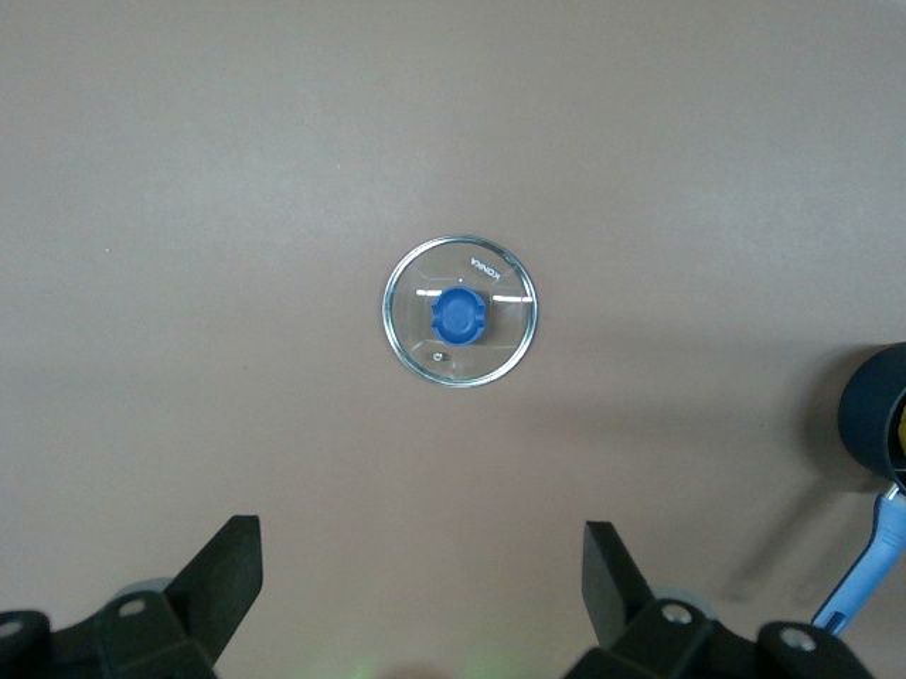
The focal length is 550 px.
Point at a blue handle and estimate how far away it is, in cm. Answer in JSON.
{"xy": [882, 552], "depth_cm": 55.4}
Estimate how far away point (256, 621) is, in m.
0.69
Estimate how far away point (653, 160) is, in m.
0.59
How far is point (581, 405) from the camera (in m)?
0.63
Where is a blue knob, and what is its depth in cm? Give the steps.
Position in the image: (457, 307)
Edge pixels: (458, 286), (458, 344)
Size in the image = 344 - 286 = 58 px
Real size ≈ 6.0 cm
Distance from the camera = focal length · real size / size in the image = 550 · 6.0 / 58 = 56.9 cm
